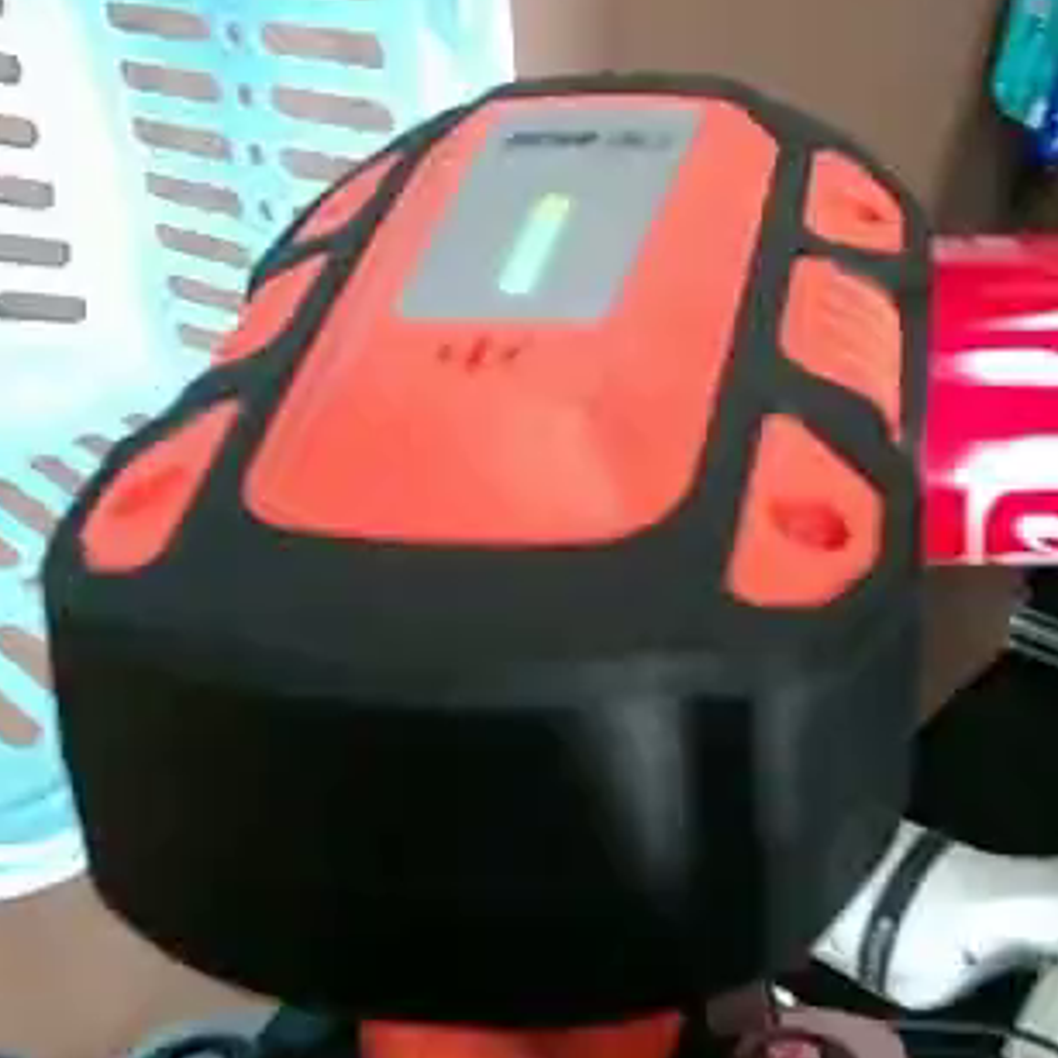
the barcode scanner grasp width: 5.8 centimetres.
camera range to the barcode scanner: 8.7 centimetres.
